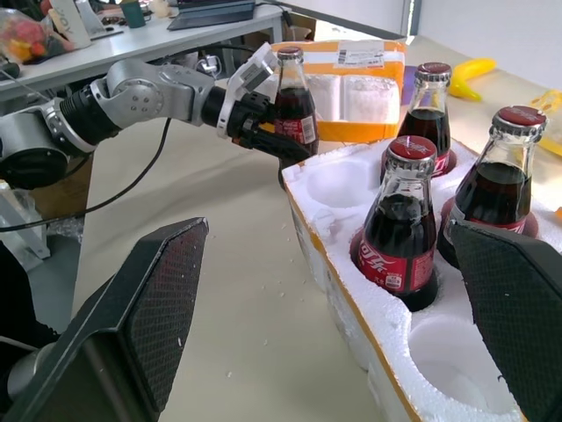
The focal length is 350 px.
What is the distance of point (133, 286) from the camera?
0.06 m

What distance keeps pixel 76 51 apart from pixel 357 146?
127.9 cm

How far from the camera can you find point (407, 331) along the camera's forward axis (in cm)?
20.4

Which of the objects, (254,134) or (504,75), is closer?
(254,134)

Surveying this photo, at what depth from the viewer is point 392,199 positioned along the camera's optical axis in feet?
0.69

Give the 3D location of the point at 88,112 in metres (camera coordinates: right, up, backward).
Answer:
(-0.212, 0.109, -0.384)

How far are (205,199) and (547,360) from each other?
1.458ft

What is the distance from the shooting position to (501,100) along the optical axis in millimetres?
584

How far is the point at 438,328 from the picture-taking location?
213mm

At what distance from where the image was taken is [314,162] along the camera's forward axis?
0.33m

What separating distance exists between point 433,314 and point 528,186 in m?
0.10

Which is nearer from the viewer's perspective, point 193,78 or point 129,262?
point 129,262

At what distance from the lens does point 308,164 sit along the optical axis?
0.33 meters

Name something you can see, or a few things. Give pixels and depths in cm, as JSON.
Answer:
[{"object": "cola bottle", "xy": [291, 103], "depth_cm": 38.2}]

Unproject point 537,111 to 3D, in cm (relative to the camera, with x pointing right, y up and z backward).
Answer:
(15.4, 5.9, -20.3)

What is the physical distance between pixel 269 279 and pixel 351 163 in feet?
0.48

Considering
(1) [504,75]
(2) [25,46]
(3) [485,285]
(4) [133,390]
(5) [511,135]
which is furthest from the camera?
(2) [25,46]

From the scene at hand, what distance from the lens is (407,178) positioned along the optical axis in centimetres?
19.9
